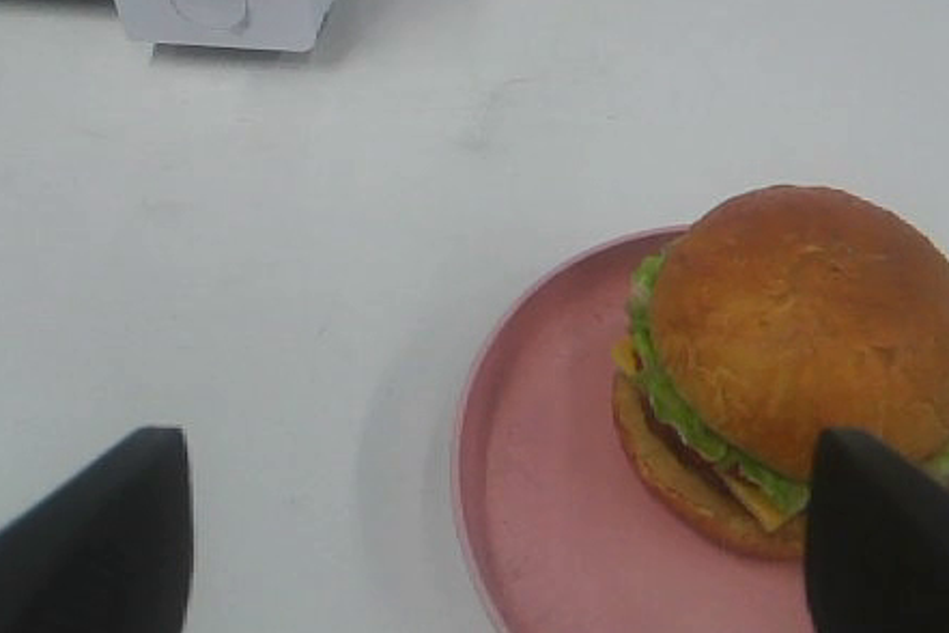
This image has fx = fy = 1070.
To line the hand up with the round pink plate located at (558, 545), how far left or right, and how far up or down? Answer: right 0.022 m and down 0.159 m
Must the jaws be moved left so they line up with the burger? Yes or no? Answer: no
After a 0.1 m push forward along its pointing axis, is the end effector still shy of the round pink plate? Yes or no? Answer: yes
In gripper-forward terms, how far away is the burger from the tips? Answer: approx. 0.152 m
